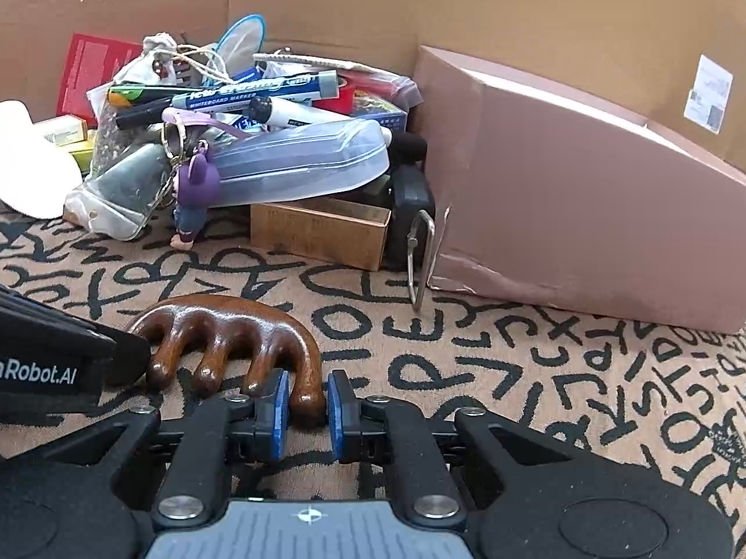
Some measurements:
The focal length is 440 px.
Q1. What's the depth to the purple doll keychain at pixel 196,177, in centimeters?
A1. It's about 21.9 centimeters away.

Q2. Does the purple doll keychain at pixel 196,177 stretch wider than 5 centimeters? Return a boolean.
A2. false

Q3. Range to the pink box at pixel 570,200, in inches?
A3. I'd say 7.8 inches.

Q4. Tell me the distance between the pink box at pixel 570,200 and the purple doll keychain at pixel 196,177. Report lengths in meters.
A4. 0.200 meters or so.

